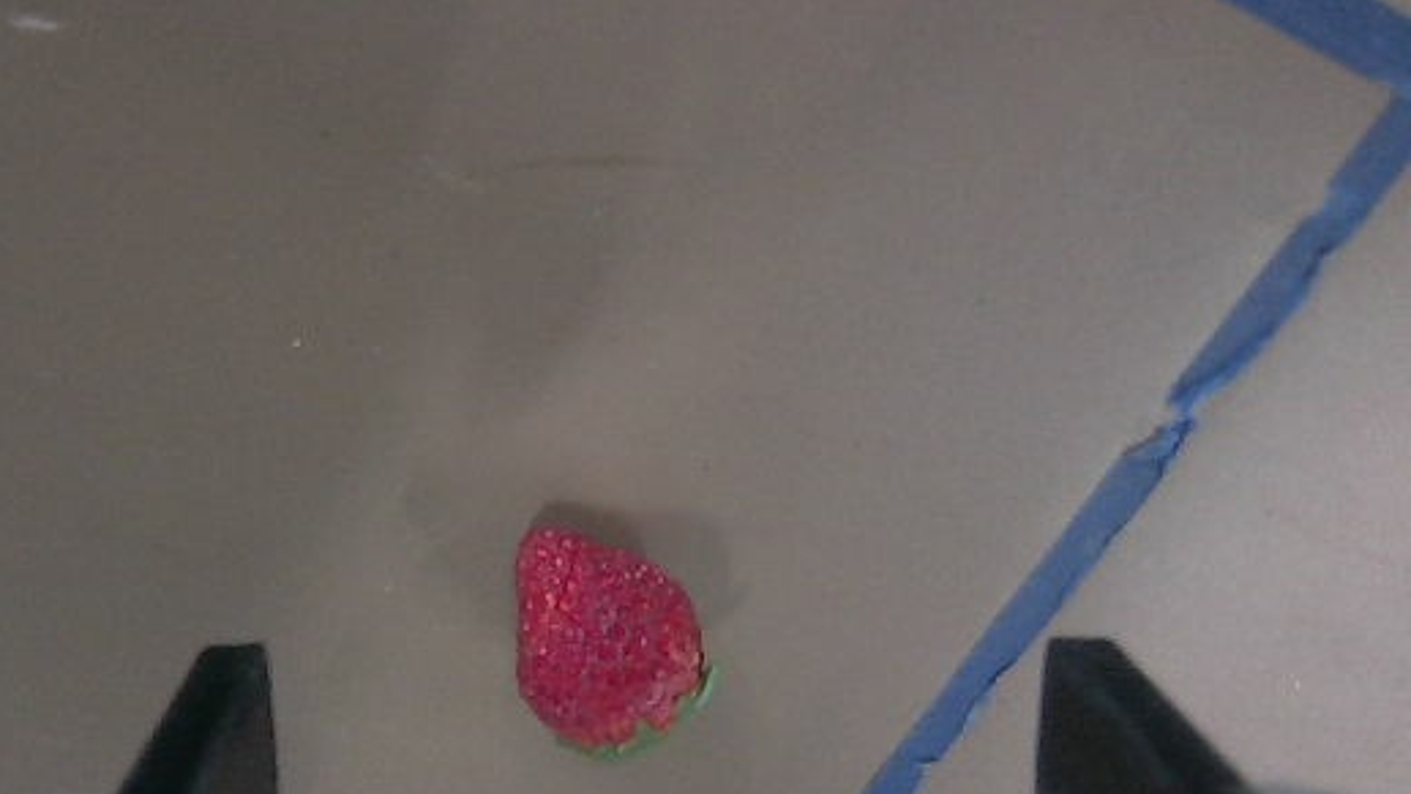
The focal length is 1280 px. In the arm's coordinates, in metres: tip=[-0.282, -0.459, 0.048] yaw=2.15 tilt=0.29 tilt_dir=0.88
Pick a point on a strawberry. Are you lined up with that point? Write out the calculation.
Strawberry: at (612, 667)
Going straight down, the gripper lands at: (605, 448)
Gap right in the picture ≈ -0.001 m
Gap up in the picture ≈ -0.024 m
Picture right, in the arm's axes = (cos(yaw), sin(yaw)) = (cos(2.15), sin(2.15)) = (-0.547, 0.837)
Picture up, in the arm's axes = (-sin(yaw), cos(yaw)) = (-0.837, -0.547)
Move = gap right × picture right + gap up × picture up = -0.001 × (-0.547, 0.837) + (-0.024) × (-0.837, -0.547) = (0.021, 0.012) m
Target = tip + move = (-0.282, -0.459) + (0.021, 0.012) = (-0.261, -0.447) m
Length of the move = √(0.021² + 0.012²) = 0.024 m
Lined up (within 0.02 m)? 0.024 ≥ 0.02, so no
